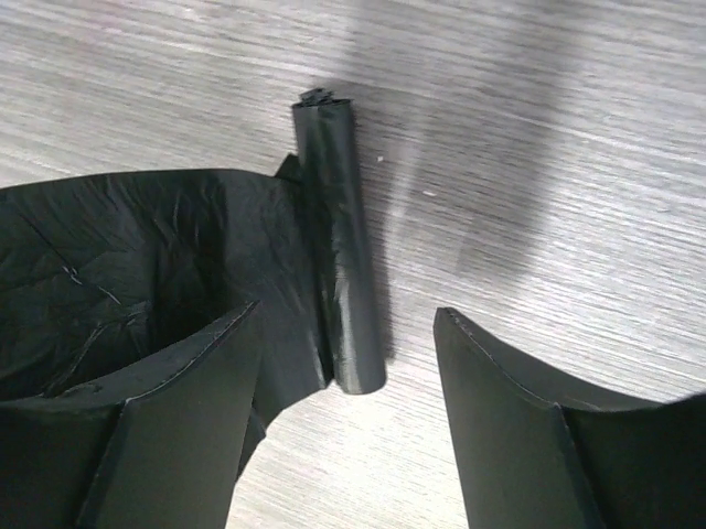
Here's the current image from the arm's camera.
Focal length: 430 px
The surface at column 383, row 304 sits 18cm from the camera.
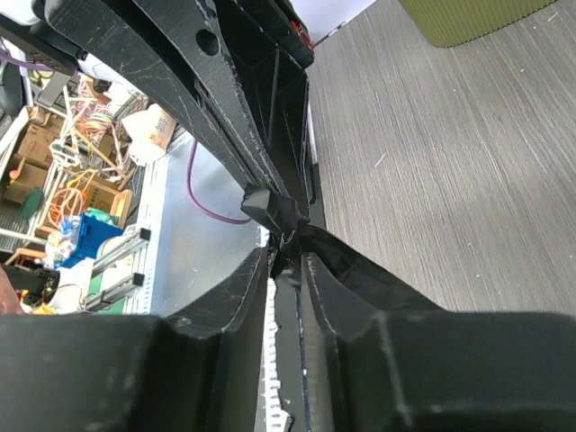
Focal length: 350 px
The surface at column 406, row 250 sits 41cm from the camera.
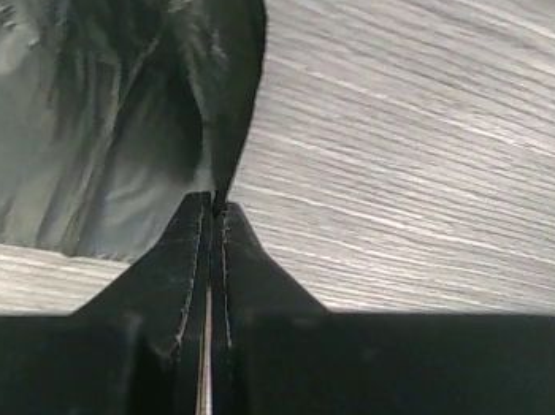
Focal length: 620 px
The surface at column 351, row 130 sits 16cm from the camera.
